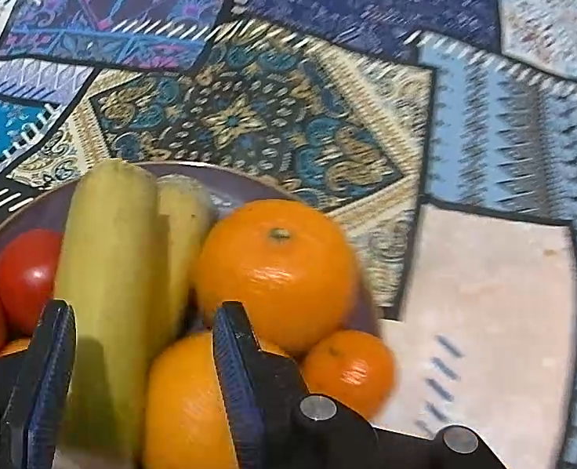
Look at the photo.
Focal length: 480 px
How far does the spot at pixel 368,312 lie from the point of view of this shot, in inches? Looks like 8.4 inches.
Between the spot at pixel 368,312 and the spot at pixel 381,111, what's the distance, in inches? ~5.5 inches
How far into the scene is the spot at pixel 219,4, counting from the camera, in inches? Around 13.2 inches.
